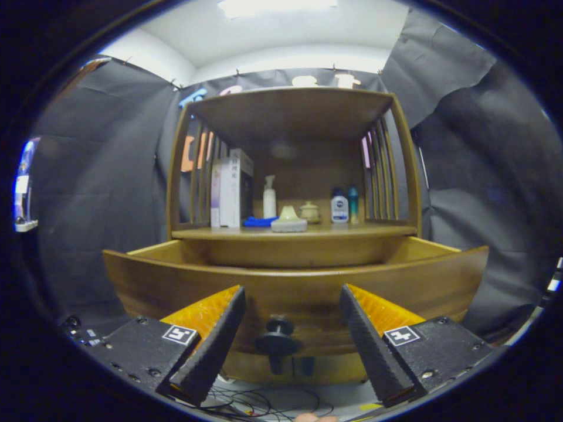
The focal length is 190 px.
<question>If you stretched a string from the small lidded jar at (309,212) straight to the white pump bottle at (269,199), how long would it be? In centimetres, please.</question>
<answer>Roughly 14.7 cm in a straight line.</answer>
<question>Estimate how far the white-and-blue bottle at (339,207) lies from the cream cone-shaped dish at (288,220) in the physical scene. In centimetres, please.</question>
<answer>Roughly 32.1 cm.</answer>
<question>From the camera's point of view, is the cream cone-shaped dish at (288,220) or the white pump bottle at (269,199) farther away?</question>
<answer>the white pump bottle</answer>
<question>Distance between the wooden top shelf at (292,111) and the blue cloth at (258,221) please
In centimetres, please.</question>
<answer>roughly 38.7 cm</answer>
<question>Work out how far the point at (318,266) is from the camera's viewpoint. In centimetres, please.</question>
<answer>Close to 39.5 cm.</answer>
<question>what depth is the small lidded jar at (309,212) at
In centimetres, please.</question>
<answer>Close to 60.4 cm.</answer>
